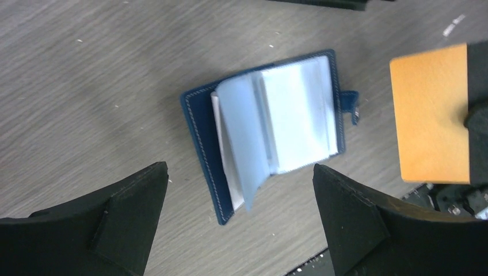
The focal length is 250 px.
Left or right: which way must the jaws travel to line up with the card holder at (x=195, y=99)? left
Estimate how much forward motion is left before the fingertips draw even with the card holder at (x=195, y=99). 4.0 centimeters
